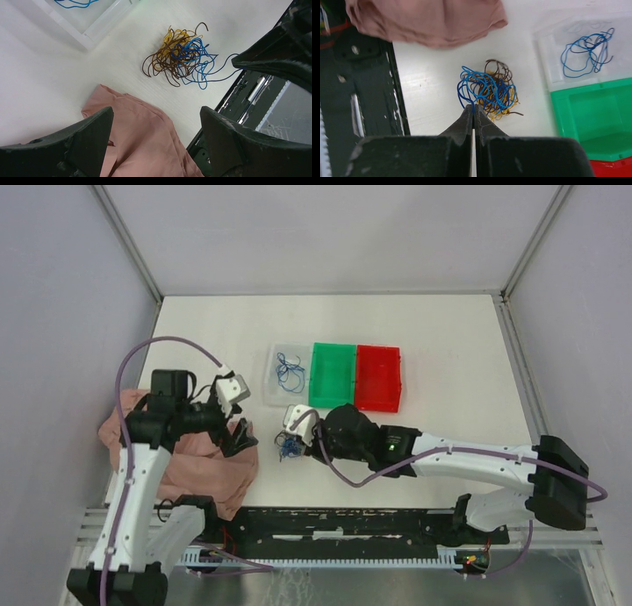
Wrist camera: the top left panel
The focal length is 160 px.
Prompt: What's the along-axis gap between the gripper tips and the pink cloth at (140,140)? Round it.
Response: Estimated 4 cm.

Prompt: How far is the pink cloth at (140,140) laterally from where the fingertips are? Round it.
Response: Probably 3 cm left.

